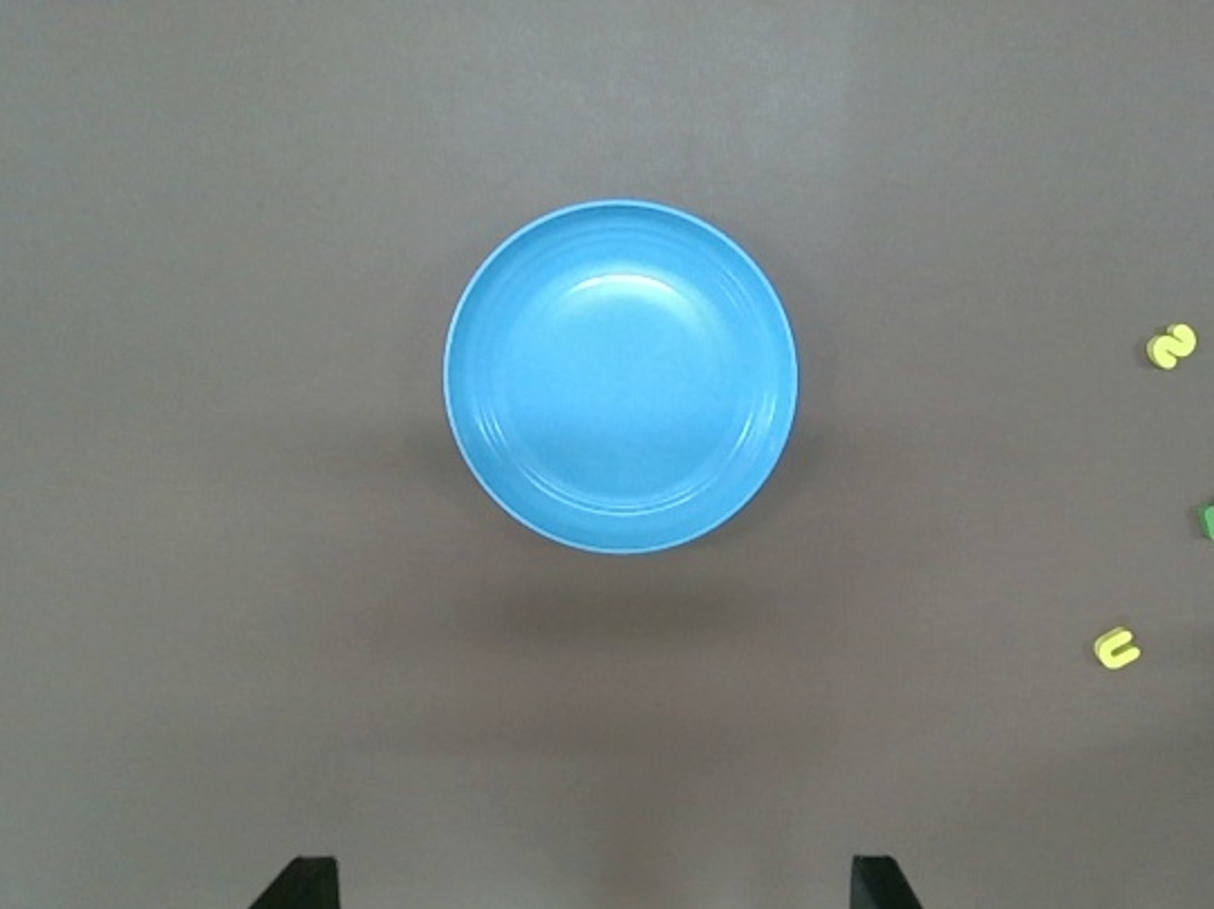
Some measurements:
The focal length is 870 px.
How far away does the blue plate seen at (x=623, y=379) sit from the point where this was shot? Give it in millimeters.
503 mm

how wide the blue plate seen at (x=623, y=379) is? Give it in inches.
7.7 in

